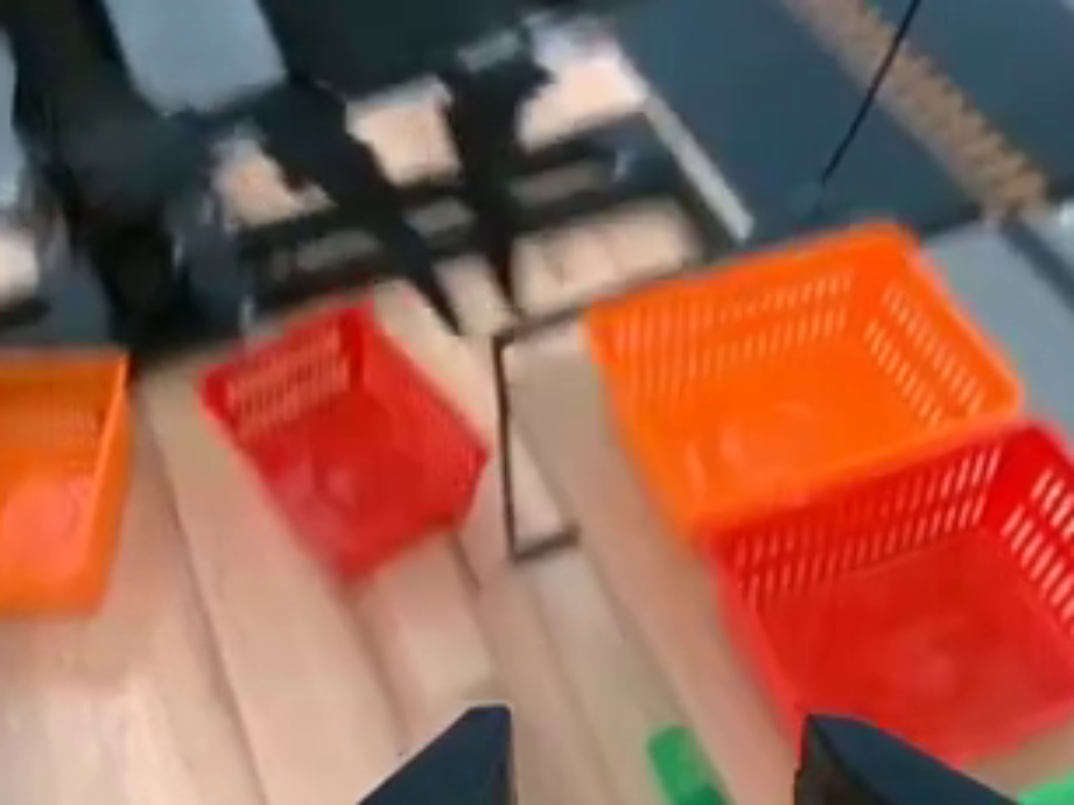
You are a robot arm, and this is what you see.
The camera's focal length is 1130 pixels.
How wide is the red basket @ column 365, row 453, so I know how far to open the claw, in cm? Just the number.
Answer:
11.4
